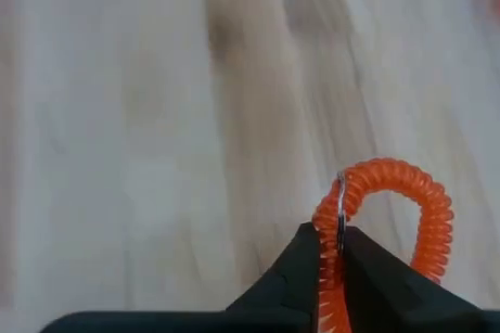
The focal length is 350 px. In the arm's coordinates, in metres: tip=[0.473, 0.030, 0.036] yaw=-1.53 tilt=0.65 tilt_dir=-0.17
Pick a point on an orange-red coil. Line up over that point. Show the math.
Orange-red coil: at (377, 175)
Going straight down, the gripper lands at: (303, 250)
Error right in the picture ~ 0.013 m
Error up in the picture ~ 0.018 m
Picture right, in the arm's axes = (cos(yaw), sin(yaw)) = (cos(-1.53), sin(-1.53)) = (0.041, -0.999)
Picture up, in the arm's axes = (-sin(yaw), cos(yaw)) = (0.999, 0.041)
Move = error right * picture right + error up * picture up = 0.013 * (0.041, -0.999) + 0.018 * (0.999, 0.041) = (0.019, -0.012) m
Target = tip + move = (0.473, 0.030) + (0.019, -0.012) = (0.492, 0.018) m
Length of the move = sqrt(0.019**2 + (-0.012)**2) = 0.022 m
Lined up before the move (within 0.02 m)? 0.022 >= 0.02, so no
